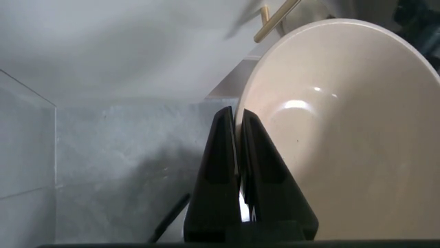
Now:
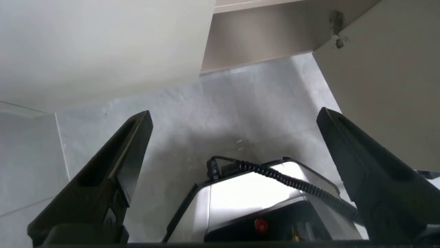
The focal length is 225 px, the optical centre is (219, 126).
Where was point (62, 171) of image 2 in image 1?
[50, 165]
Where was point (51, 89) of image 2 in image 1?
[81, 88]
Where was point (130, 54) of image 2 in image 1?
[165, 75]
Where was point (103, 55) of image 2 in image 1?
[144, 71]
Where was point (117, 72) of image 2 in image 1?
[143, 85]
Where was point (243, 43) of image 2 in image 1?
[241, 79]
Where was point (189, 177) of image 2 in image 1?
[173, 188]
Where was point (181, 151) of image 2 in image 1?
[169, 163]
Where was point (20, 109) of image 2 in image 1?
[36, 99]
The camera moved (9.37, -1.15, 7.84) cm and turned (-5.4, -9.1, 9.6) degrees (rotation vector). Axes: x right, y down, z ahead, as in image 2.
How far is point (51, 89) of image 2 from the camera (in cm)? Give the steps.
Same point in image 1: (81, 88)
Lens distortion: small
Without the rotation = (81, 88) rotated by (5.4, 9.1, -9.6) degrees = (119, 89)
Parallax in x = 119 - 51 = 68 px
Pixels from centre = 119 - 219 = -100 px
Depth = (focal length * move right - pixels from centre * move ahead) / parallax = (225 * 9.37 - (-100) * 7.84) / 68 = (2108.25 - (-784)) / 68 = 2892.25 / 68 = 42.5 cm
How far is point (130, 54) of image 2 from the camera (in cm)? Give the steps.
Same point in image 1: (165, 75)
Lens distortion: small
Without the rotation = (165, 75) rotated by (5.4, 9.1, -9.6) degrees = (191, 61)
Parallax in x = 191 - 130 = 61 px
Pixels from centre = 191 - 219 = -28 px
Depth = (focal length * move right - pixels from centre * move ahead) / parallax = (225 * 9.37 - (-28) * 7.84) / 61 = (2108.25 - (-219.52)) / 61 = 2327.77 / 61 = 38.2 cm
